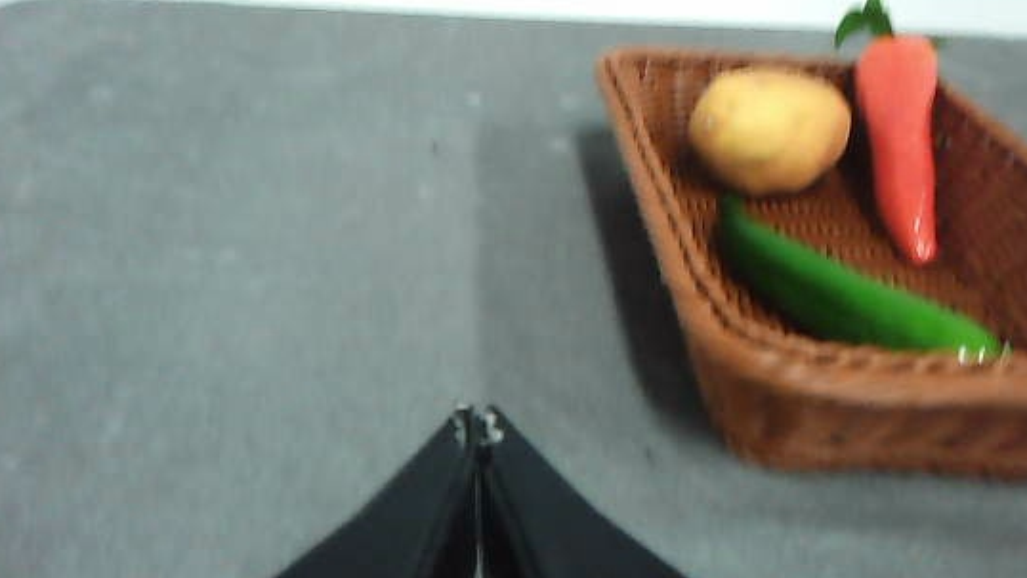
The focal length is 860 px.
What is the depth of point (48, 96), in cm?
53.8
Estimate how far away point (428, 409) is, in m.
0.32
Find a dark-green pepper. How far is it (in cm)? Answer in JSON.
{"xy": [846, 294], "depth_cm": 33.4}
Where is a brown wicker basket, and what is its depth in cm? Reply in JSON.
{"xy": [817, 384], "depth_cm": 24.8}
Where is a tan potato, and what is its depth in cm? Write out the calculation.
Pixel: (770, 126)
Edge pixels: (688, 130), (848, 130)
Size in pixels = 848 - 688 = 160 px
Actual size ≈ 7.9 cm
Depth = focal length * actual size / size in pixels = 860 * 7.9 / 160 = 42.5 cm
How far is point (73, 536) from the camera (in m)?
0.26
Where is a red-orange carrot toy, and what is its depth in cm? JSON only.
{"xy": [901, 140], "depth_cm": 43.3}
